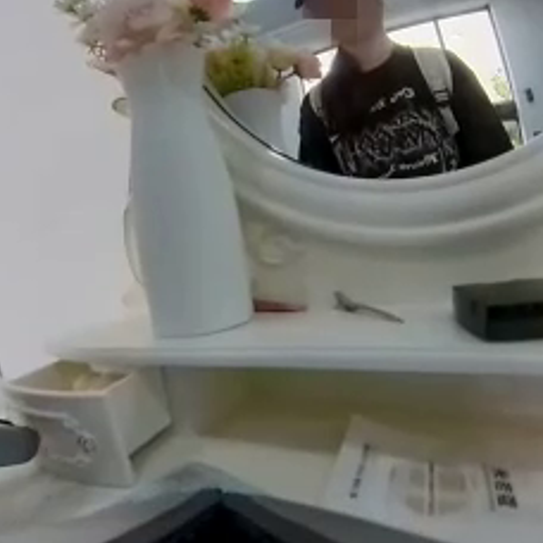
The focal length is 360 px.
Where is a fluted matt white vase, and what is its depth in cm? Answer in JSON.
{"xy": [191, 258], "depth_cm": 26.5}
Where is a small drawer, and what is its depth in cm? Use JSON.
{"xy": [91, 420], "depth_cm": 23.1}
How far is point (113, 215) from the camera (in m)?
0.44
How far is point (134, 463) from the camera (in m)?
0.27
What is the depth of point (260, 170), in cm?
29.2
